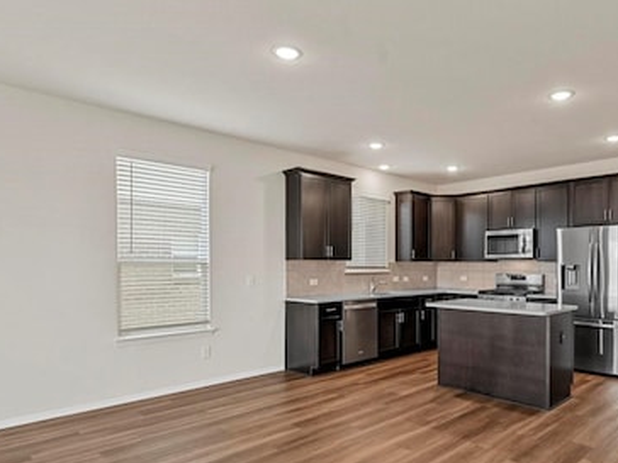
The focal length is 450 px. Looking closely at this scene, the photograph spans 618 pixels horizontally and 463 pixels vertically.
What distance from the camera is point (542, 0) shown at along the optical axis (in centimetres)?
238

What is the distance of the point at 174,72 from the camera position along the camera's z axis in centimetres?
372

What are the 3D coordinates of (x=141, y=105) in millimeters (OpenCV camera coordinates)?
(-1479, -1135, 4575)

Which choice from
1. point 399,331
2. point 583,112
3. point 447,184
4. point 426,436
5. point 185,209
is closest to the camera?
point 426,436

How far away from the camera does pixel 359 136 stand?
5.23 metres

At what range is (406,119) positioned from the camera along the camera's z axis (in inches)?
179

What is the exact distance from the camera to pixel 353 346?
18.9 ft

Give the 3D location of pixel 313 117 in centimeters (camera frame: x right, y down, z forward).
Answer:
(8, -112, 463)

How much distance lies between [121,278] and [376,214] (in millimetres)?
3870

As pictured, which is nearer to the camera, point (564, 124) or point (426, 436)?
point (426, 436)

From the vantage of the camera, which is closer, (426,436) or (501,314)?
(426,436)

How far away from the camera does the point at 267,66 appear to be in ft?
11.5

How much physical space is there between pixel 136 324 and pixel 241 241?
4.70ft

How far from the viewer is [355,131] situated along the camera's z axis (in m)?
5.03

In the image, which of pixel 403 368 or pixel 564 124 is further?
pixel 403 368

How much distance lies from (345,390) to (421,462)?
6.11 ft

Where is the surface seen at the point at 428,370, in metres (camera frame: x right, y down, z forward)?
(1.54, 1.77, 5.44)

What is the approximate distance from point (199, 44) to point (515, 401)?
13.0 ft

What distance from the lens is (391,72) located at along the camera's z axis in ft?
11.3

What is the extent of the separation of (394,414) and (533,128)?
129 inches

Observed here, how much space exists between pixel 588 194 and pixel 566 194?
0.32m

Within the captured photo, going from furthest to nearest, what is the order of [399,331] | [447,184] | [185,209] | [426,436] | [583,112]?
[447,184] → [399,331] → [185,209] → [583,112] → [426,436]

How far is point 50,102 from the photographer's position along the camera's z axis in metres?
4.45
